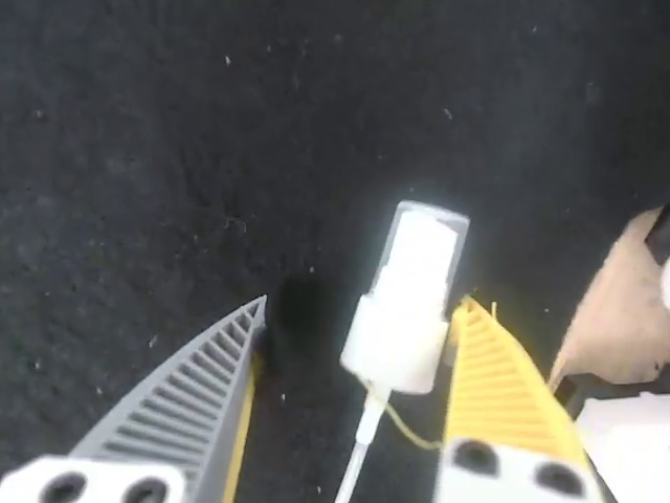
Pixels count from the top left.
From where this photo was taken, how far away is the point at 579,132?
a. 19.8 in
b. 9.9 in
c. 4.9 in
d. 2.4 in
c. 4.9 in
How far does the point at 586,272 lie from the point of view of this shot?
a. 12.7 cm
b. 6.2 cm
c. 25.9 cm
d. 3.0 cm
a. 12.7 cm
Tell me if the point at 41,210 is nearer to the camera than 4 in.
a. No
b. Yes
a. No
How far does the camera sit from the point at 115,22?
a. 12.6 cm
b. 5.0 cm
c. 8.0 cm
a. 12.6 cm
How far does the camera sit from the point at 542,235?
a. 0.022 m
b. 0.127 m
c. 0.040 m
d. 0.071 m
b. 0.127 m
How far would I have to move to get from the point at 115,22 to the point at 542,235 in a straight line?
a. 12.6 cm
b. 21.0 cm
a. 12.6 cm
